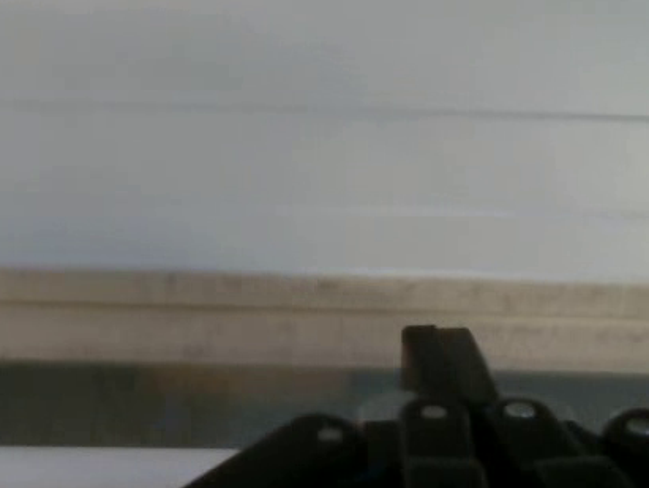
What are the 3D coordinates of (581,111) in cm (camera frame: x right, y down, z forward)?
(7.6, -3.9, 28.8)

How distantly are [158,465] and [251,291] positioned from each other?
50 millimetres

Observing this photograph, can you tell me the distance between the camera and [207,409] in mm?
299

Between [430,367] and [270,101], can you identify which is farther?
[270,101]

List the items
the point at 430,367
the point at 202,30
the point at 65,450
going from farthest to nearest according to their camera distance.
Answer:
the point at 202,30, the point at 65,450, the point at 430,367

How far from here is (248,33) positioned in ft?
0.960

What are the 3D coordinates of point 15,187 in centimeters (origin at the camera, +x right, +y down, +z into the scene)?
(-8.3, -1.5, 25.2)

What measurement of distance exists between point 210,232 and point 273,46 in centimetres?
7.2

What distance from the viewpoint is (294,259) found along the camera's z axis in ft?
0.815

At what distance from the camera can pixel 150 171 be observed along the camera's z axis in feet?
0.851

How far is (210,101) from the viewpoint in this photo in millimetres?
276

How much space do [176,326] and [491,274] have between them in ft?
0.283

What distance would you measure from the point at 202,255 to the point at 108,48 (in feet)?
0.264

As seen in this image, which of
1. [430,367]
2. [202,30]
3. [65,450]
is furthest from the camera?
[202,30]

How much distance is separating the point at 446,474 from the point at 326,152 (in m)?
0.162

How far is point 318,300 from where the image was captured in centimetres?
25.6

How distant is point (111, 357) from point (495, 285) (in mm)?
110

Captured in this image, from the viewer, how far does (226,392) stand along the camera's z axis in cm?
29.1

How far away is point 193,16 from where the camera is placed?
29.5cm

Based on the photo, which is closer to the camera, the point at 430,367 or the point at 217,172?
the point at 430,367

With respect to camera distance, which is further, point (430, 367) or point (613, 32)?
point (613, 32)

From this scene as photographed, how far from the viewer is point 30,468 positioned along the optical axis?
8.96 inches

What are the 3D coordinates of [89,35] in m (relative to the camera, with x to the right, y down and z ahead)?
(-0.072, -0.064, 0.286)
